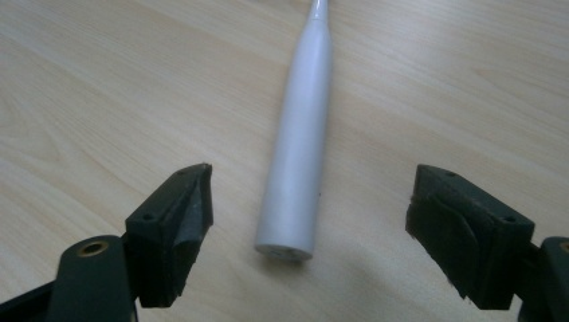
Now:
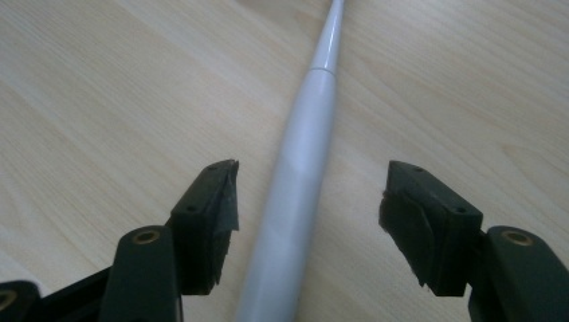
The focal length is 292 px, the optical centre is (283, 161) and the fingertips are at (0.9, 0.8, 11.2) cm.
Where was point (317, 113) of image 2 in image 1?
[318, 52]
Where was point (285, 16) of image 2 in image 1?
[282, 3]
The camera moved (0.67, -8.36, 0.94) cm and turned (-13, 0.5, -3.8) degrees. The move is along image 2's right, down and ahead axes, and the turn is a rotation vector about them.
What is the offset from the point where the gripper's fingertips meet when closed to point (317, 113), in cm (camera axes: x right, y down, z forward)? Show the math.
Same point in image 1: (318, 52)
Lens distortion: small
Without the rotation = (318, 52) rotated by (13, -0.5, 3.8) degrees = (330, -29)
Parallax in y = -29 − 113 = -142 px
Pixels from centre = -29 − 161 = -190 px
Depth = (focal length × move down − pixels from centre × move ahead) / parallax = (292 × (-8.36) − (-190) × 0.94) / (-142) = (-2441.12 − (-178.6)) / (-142) = -2262.52 / (-142) = 15.9 cm
Right of the camera = (x − centre x) × depth / focal length = (317 − 283) × 15.9 / 292 = 1.9 cm
Down from the camera = (y − centre y) × depth / focal length = (113 − 161) × 15.9 / 292 = -2.6 cm
Offset = (right, down, depth) − fingertips = (1.9, -2.6, 15.9) − (0.9, 0.8, 11.2) = (1.0, -3.4, 4.7) cm
Between the fingers? no
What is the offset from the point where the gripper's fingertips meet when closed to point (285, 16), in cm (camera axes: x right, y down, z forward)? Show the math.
Same point in image 1: (282, 3)
Lens distortion: small
Without the rotation = (282, 3) rotated by (13, -0.5, 3.8) degrees = (294, -96)
Parallax in y = -96 − 16 = -112 px
Pixels from centre = -96 − 161 = -257 px
Depth = (focal length × move down − pixels from centre × move ahead) / parallax = (292 × (-8.36) − (-257) × 0.94) / (-112) = (-2441.12 − (-241.58)) / (-112) = -2199.54 / (-112) = 19.6 cm
Right of the camera = (x − centre x) × depth / focal length = (285 − 283) × 19.6 / 292 = 0.1 cm
Down from the camera = (y − centre y) × depth / focal length = (16 − 161) × 19.6 / 292 = -9.7 cm
Offset = (right, down, depth) − fingertips = (0.1, -9.7, 19.6) − (0.9, 0.8, 11.2) = (-0.8, -10.5, 8.4) cm
Between the fingers? no
